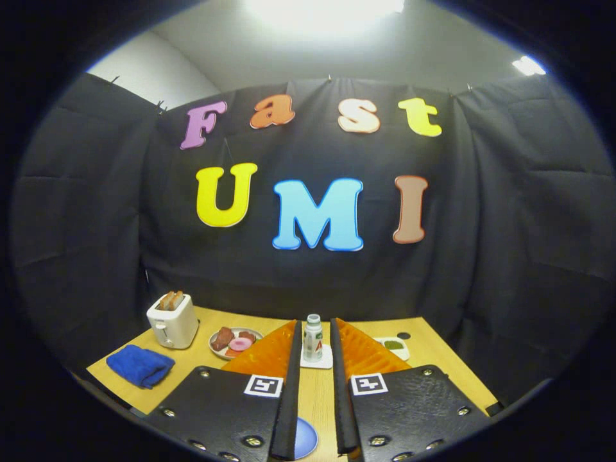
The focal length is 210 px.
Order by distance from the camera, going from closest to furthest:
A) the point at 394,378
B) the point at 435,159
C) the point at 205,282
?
the point at 394,378, the point at 435,159, the point at 205,282

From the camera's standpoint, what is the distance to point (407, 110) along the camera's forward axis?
67.9cm

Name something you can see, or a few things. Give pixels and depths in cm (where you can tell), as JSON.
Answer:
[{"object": "small white dish", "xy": [395, 346], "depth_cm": 54.6}, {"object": "white coaster", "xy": [321, 364], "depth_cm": 49.6}, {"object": "wooden table", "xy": [435, 360], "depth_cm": 43.4}, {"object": "white toaster", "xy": [172, 321], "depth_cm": 45.5}, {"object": "folded blue cloth", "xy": [140, 366]}, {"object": "small white bottle", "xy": [312, 338], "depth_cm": 48.1}]

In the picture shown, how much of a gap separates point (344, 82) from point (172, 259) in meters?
1.197

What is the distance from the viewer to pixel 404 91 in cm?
67.3

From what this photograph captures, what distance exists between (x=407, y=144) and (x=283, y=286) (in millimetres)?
799

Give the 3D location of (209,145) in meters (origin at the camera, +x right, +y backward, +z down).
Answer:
(-0.427, -0.770, -0.423)

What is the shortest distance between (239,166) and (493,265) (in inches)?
43.66

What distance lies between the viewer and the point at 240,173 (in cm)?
76.2

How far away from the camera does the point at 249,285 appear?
2.567ft

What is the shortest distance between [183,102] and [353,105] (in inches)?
34.96

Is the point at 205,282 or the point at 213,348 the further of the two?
the point at 205,282

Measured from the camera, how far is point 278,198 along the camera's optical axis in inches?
29.66

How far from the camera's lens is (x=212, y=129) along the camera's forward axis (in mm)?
764

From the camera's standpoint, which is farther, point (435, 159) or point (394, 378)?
point (435, 159)

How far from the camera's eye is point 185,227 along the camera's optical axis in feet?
2.617

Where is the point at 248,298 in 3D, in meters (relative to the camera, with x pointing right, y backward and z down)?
(-0.245, -0.787, 0.308)

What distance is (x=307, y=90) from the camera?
2.342 feet
